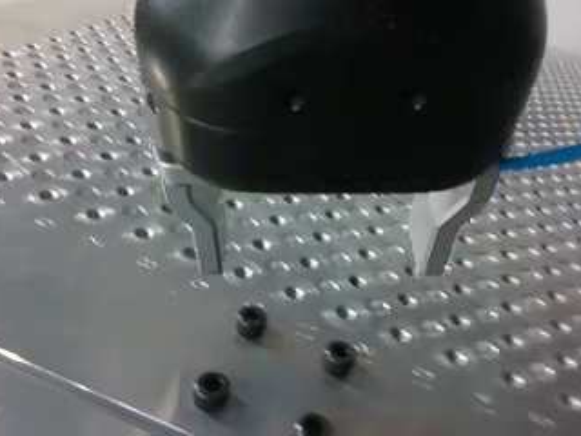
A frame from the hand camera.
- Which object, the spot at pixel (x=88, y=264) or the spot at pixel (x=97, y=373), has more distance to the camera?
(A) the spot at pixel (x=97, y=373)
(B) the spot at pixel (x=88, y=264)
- (B)
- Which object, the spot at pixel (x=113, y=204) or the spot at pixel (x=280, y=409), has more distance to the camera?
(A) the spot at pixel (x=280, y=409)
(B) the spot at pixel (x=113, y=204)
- (B)
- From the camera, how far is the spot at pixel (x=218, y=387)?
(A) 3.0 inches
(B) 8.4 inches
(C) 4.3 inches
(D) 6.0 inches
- (D)
